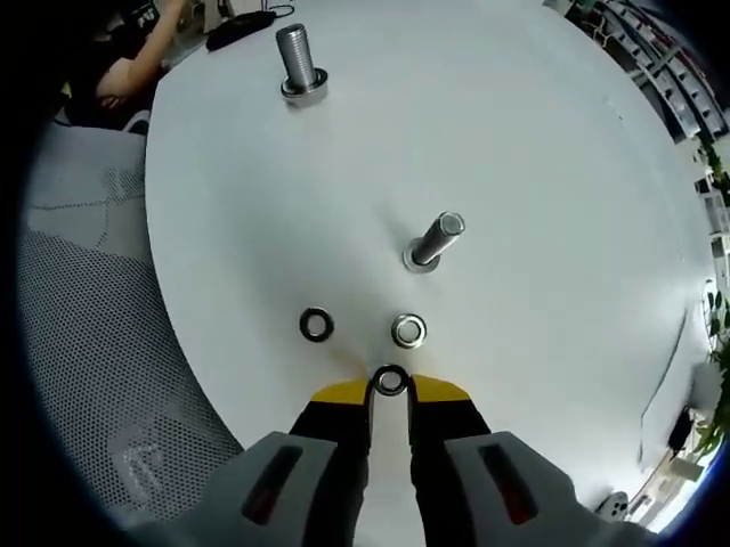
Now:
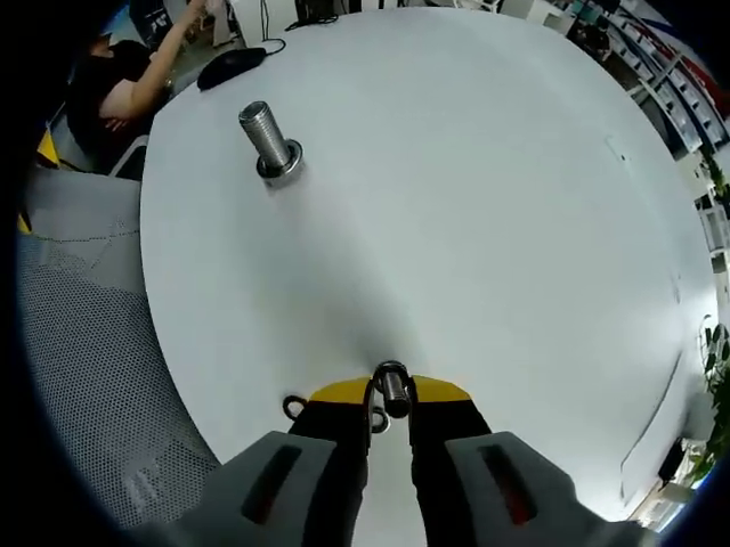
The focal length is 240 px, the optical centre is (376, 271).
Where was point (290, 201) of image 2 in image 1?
[312, 121]
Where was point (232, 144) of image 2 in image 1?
[247, 85]
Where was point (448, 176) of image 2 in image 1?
[460, 101]
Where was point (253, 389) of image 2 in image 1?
[273, 308]
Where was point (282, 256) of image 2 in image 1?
[308, 163]
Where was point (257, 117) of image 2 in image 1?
[292, 34]
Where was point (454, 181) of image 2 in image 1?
[466, 105]
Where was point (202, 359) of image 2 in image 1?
[212, 286]
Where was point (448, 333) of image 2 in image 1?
[483, 228]
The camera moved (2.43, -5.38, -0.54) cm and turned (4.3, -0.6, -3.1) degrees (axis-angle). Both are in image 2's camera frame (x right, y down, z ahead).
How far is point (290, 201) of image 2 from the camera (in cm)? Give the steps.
Match in image 1: (312, 121)
Lens distortion: too large to triangulate
Depth ≈ 16.4 cm
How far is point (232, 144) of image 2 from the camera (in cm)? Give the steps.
Match in image 1: (247, 85)
Lens distortion: too large to triangulate
Depth ≈ 17.5 cm
